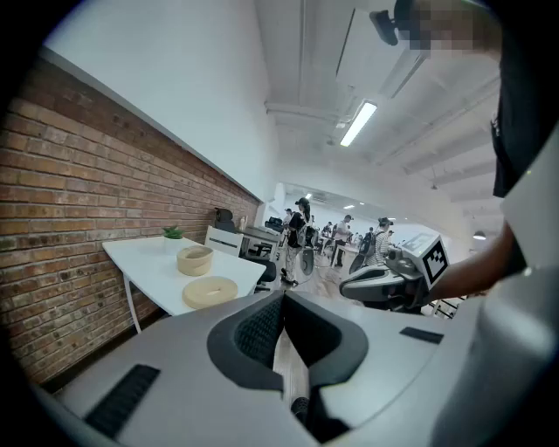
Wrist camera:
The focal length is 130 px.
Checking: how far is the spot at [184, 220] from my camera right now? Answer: 1.05 m
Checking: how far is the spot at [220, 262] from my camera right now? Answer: 0.73 m
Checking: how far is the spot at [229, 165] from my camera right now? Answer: 1.36 m
